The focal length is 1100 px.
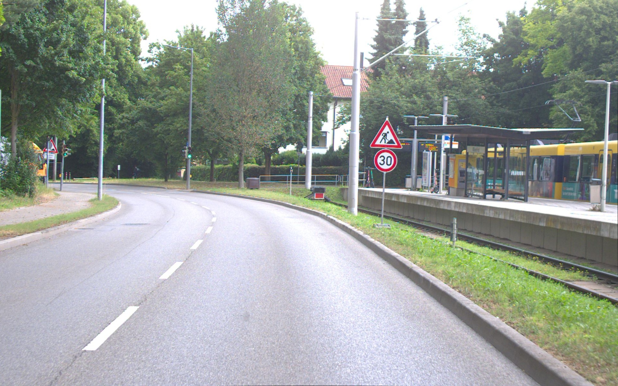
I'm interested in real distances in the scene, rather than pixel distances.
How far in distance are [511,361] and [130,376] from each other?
3026 mm

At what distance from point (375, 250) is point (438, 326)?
10231mm

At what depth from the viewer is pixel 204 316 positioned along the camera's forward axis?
1146 cm

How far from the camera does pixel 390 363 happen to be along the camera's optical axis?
28.4 feet

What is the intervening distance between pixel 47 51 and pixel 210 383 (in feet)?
114

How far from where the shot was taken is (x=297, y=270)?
1685 cm

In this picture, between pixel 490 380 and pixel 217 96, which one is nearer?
pixel 490 380

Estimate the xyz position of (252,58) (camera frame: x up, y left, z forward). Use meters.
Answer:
(8.37, 3.50, 70.92)

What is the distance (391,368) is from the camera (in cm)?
850

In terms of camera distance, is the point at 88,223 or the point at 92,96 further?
the point at 92,96

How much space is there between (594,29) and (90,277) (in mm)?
54679

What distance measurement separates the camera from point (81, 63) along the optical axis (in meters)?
41.2

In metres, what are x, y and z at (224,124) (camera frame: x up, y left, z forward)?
(4.18, 5.35, 71.41)

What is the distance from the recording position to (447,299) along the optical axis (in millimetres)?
12599

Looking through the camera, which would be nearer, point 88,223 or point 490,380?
point 490,380

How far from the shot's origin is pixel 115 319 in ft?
36.5

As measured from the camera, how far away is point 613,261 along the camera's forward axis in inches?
1047

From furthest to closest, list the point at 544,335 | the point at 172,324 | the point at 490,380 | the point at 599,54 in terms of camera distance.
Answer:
the point at 599,54
the point at 172,324
the point at 544,335
the point at 490,380

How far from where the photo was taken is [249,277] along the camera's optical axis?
51.4 ft

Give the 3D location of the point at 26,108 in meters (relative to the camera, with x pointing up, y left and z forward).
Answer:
(3.10, 10.91, 42.86)

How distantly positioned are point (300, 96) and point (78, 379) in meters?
64.0

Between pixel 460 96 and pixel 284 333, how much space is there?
70.5 m

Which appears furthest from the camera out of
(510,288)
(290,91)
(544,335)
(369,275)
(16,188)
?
(290,91)
